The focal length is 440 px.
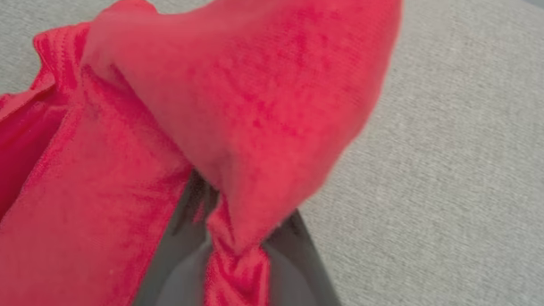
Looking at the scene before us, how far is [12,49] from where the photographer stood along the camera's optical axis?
9.31 inches

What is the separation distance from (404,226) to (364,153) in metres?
0.045

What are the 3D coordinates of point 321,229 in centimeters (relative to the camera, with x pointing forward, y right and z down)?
(24.3, 2.5, 4.1)

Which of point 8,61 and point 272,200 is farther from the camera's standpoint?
point 8,61

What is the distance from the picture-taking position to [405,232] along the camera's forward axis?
0.838ft

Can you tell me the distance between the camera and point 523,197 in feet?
0.938

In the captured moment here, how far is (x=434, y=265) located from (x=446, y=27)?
177mm

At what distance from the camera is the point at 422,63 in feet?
1.014

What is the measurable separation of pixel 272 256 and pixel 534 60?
1.113 ft

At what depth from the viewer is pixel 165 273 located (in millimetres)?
70

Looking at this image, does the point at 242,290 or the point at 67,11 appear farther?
the point at 67,11

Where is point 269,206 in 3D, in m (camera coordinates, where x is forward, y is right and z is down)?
(0.078, -0.001, 0.009)

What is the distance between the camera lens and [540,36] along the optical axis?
1.191 feet

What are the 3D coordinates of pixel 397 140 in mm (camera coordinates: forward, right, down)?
(277, 75, -8)

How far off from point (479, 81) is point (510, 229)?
102mm

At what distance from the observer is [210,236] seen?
0.079 meters

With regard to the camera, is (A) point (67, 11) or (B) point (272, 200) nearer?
(B) point (272, 200)

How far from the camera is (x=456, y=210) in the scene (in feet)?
0.882

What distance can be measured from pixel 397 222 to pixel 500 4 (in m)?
0.229

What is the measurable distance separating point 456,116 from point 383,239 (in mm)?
102

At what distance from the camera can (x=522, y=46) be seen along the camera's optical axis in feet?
1.139
